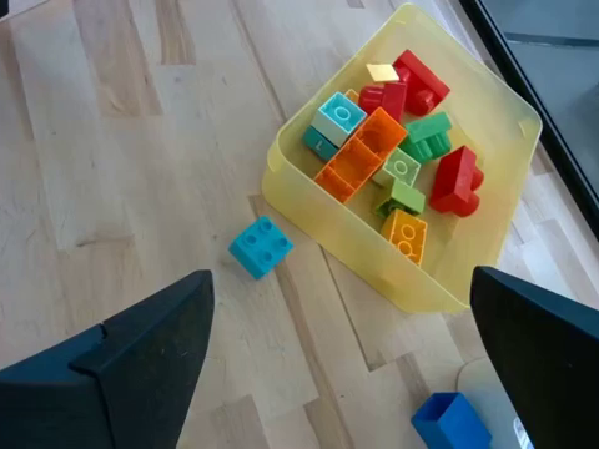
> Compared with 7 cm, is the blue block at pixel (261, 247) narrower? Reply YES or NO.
YES
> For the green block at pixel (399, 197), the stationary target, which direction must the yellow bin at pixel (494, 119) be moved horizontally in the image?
left
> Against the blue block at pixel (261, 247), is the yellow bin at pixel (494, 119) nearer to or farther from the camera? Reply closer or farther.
farther
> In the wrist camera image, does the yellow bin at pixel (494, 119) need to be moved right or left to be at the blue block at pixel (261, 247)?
left
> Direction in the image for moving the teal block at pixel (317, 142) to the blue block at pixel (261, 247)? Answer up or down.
down
